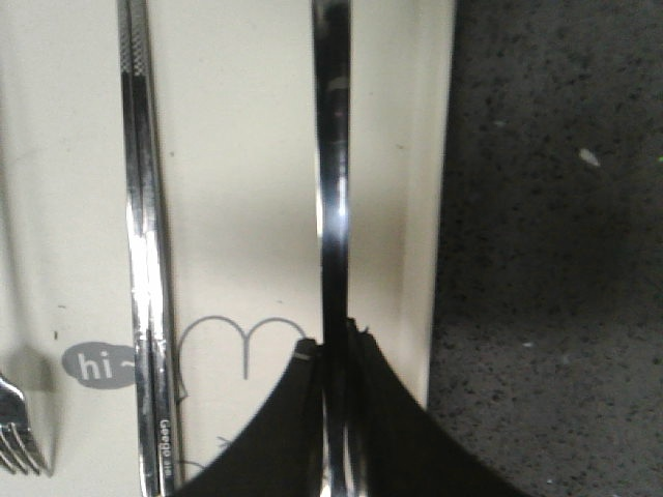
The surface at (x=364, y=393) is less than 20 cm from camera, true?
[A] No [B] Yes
[B] Yes
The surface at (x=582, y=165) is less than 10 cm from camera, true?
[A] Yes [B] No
[B] No
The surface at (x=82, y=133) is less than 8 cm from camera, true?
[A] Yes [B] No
[B] No
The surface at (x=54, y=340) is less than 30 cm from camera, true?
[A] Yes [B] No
[A] Yes
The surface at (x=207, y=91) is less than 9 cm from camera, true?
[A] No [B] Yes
[A] No
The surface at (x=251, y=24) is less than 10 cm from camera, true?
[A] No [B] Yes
[A] No
